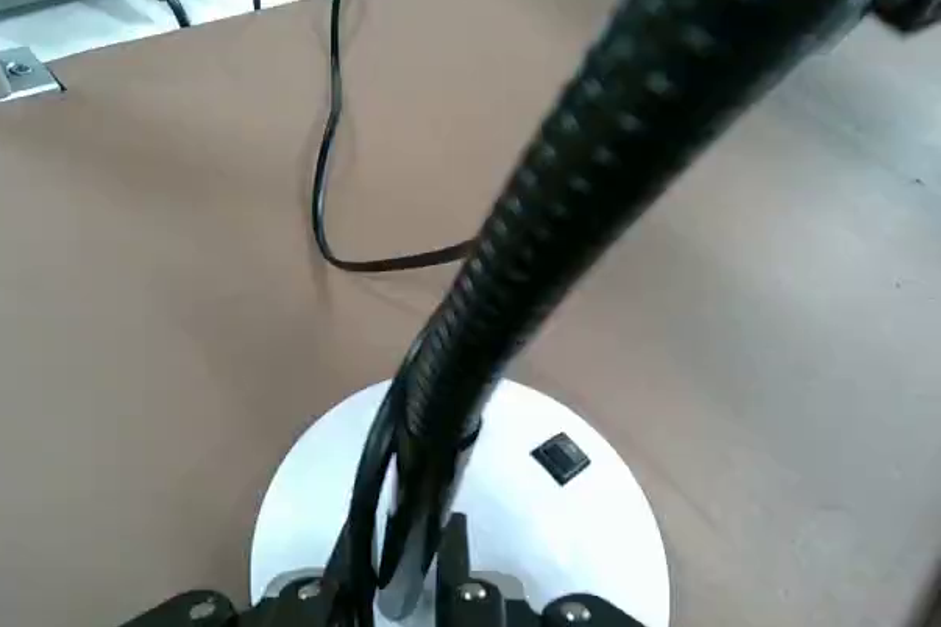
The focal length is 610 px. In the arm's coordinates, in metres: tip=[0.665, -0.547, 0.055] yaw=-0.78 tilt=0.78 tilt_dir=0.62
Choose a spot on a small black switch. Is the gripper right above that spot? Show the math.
Small black switch: at (564, 460)
Spot straight below the gripper: (394, 598)
Offset right in the image ~ 0.060 m
Offset up in the image ~ 0.049 m
Image right, in the arm's axes = (cos(yaw), sin(yaw)) = (cos(-0.78), sin(-0.78)) = (0.711, -0.703)
Image up, in the arm's axes = (-sin(yaw), cos(yaw)) = (0.703, 0.711)
Move = offset right * image right + offset up * image up = 0.060 * (0.711, -0.703) + 0.049 * (0.703, 0.711) = (0.077, -0.007) m
New position = tip + move = (0.665, -0.547) + (0.077, -0.007) = (0.742, -0.554) m
Length of the move = sqrt(0.077**2 + (-0.007)**2) = 0.077 m
Lined up (within 0.02 m)? 0.077 >= 0.02, so no
